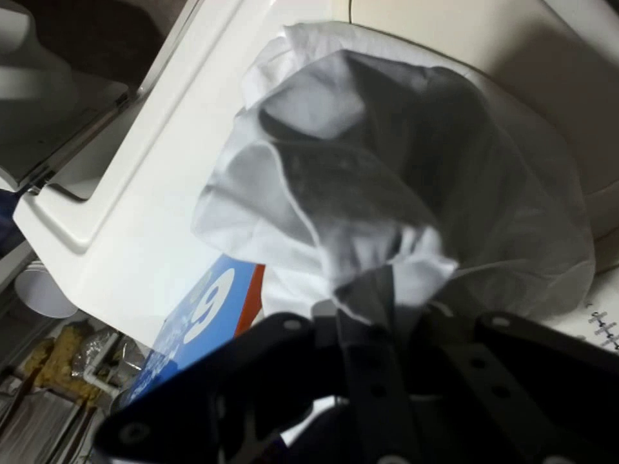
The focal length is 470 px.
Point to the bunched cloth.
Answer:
(342, 187)

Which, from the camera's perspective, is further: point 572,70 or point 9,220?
point 9,220

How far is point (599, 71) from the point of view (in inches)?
16.22

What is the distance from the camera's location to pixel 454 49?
1.357 ft

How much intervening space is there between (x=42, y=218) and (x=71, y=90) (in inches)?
12.38

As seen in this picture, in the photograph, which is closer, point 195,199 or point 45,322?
point 195,199

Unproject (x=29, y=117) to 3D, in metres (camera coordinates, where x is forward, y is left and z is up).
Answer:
(0.763, 0.468, 0.192)

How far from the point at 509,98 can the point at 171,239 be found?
1.343ft

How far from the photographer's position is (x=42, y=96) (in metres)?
0.785

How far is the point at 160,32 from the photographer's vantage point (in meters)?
1.329

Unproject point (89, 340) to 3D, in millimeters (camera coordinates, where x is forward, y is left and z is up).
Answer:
(1880, 899, -445)

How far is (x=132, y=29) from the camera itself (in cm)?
132.9

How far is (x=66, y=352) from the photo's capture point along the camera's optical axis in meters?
1.845

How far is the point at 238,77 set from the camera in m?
0.464

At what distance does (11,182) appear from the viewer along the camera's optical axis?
653 millimetres

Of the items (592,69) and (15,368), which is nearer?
(592,69)

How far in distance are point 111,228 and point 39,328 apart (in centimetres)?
158.2

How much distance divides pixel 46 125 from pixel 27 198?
0.178 m
